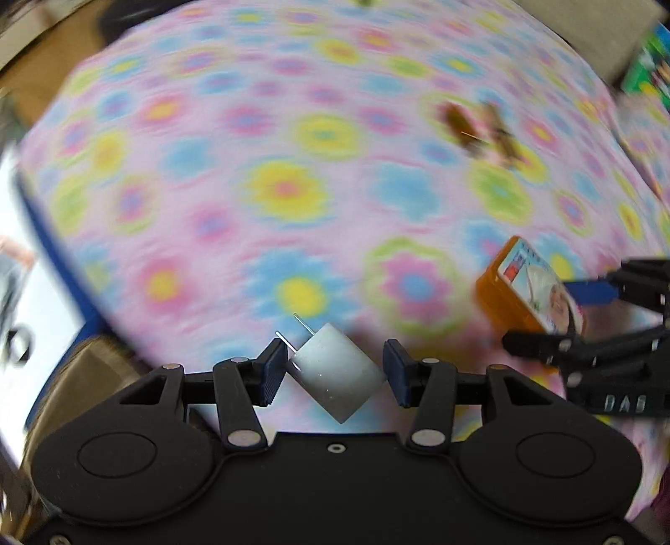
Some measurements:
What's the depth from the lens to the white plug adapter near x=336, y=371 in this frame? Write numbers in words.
fourteen centimetres
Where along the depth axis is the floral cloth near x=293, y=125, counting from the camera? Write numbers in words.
twenty-four centimetres
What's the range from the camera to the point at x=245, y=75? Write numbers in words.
twenty-six centimetres
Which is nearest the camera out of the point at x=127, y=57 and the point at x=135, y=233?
the point at x=135, y=233
